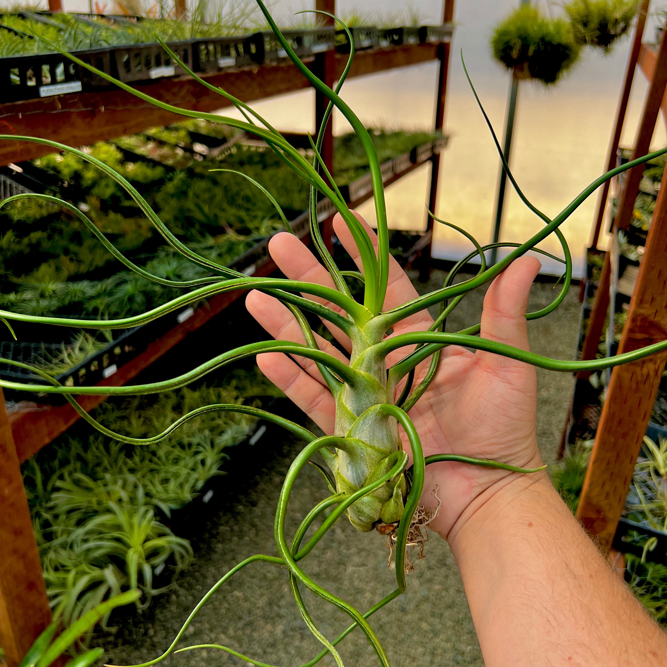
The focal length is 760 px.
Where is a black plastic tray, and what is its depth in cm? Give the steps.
Position in the image: (299, 43)
Endpoints: (263, 48), (335, 37)
Size in the image = √((335 − 263)² + (48 − 37)²) = 73 px
True size ≈ 18.5 cm
Depth = focal length × true size / size in the image = 760 × 18.5 / 73 = 192.6 cm
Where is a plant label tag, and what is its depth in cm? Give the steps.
Position in the image: (60, 88)
Endpoints: (39, 91), (81, 85)
Size in the image = √((81 − 39)² + (91 − 85)²) = 42 px
True size ≈ 7.2 cm
Depth = focal length × true size / size in the image = 760 × 7.2 / 42 = 130.3 cm
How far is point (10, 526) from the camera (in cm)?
142.1
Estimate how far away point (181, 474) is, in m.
2.012
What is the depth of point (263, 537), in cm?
220.3
